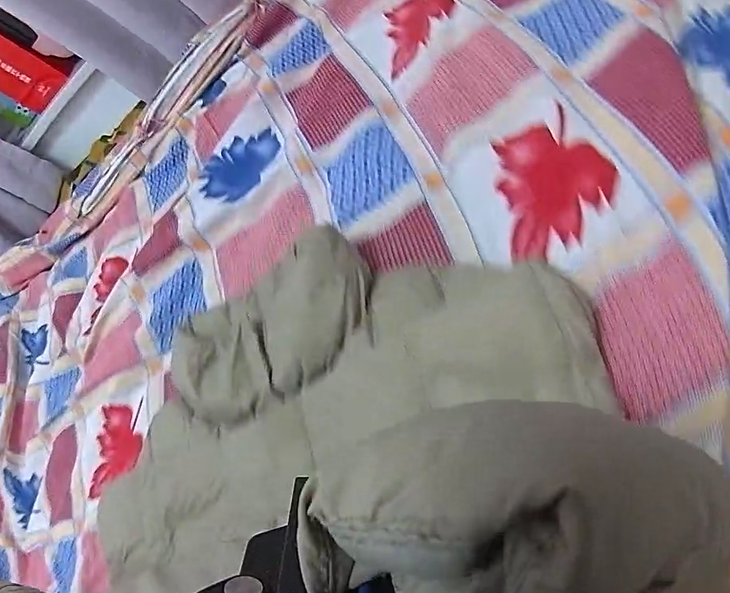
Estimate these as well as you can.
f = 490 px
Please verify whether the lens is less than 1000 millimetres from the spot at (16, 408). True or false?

true

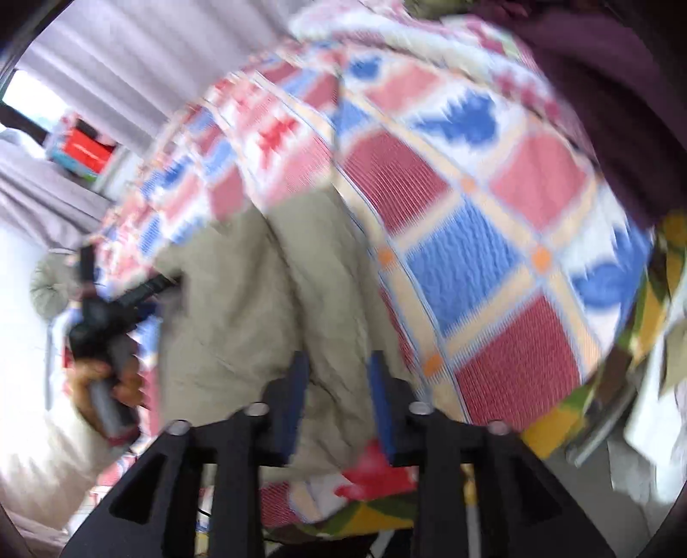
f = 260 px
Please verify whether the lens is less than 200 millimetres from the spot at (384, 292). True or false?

false

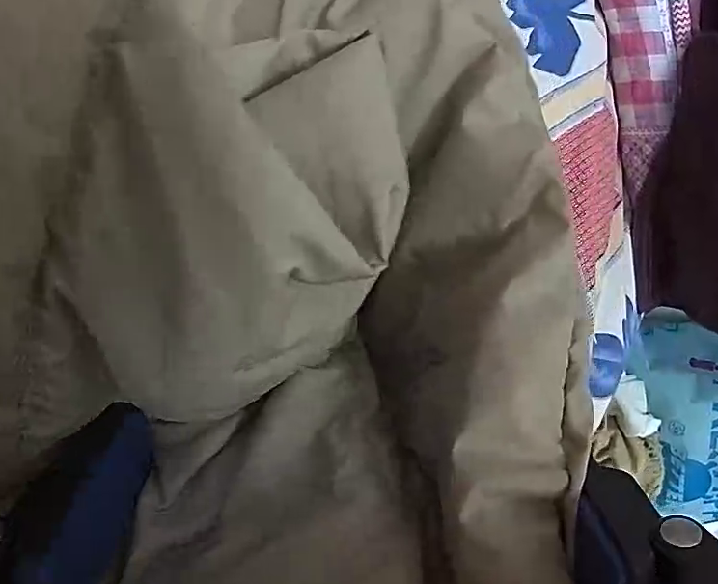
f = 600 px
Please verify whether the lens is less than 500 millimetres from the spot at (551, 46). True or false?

true

